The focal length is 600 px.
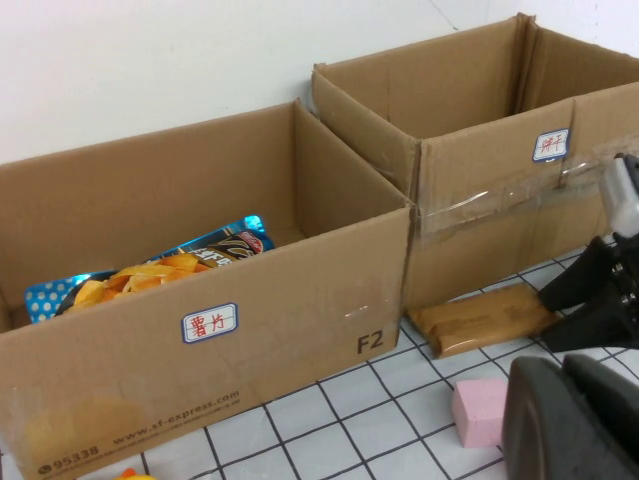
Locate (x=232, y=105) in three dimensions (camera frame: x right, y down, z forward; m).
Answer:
(-0.079, -0.134, 0.567)

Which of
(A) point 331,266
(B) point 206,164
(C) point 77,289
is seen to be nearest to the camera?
(A) point 331,266

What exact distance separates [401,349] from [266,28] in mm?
309

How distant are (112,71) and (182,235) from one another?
0.559 ft

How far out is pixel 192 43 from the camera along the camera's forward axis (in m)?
0.52

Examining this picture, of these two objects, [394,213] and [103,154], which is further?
[103,154]

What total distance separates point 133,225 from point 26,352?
9.53 inches

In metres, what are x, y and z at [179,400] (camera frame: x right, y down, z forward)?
(-0.098, 0.110, 0.435)

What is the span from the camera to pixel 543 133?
19.11 inches

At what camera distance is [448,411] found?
0.48 m

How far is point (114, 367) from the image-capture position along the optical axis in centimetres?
38.6

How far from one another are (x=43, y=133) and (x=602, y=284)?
1.594 ft

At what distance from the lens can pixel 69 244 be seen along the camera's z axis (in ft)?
1.83

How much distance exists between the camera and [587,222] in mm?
611

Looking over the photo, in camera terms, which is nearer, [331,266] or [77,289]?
[331,266]

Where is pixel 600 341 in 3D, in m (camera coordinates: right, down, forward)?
(0.221, 0.073, 0.473)

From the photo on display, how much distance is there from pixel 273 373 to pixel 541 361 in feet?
1.23

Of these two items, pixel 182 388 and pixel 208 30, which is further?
pixel 208 30

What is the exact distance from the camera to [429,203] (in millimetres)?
472

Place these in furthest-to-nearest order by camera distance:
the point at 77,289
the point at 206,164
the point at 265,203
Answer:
the point at 265,203, the point at 206,164, the point at 77,289

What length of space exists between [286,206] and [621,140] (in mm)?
322

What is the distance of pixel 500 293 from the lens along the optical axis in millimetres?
564

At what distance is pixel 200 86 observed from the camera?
1.787 ft
